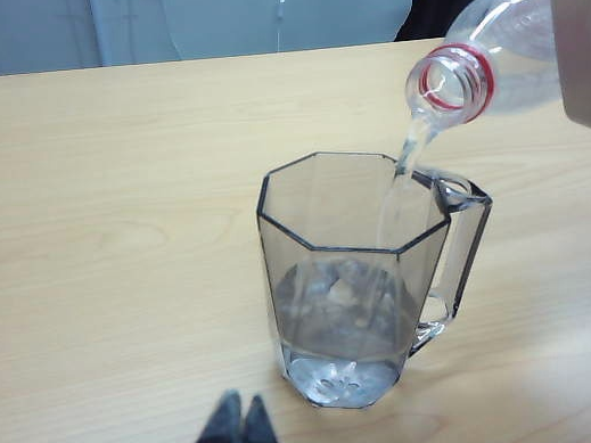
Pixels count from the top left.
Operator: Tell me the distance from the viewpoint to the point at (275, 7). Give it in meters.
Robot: 1.773 m.
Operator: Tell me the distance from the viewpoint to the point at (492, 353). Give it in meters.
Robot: 0.278 m.
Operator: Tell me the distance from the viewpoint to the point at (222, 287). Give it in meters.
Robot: 0.320 m.
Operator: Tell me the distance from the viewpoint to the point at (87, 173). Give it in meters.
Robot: 0.433 m.
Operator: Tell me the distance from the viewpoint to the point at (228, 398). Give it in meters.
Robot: 0.256 m.
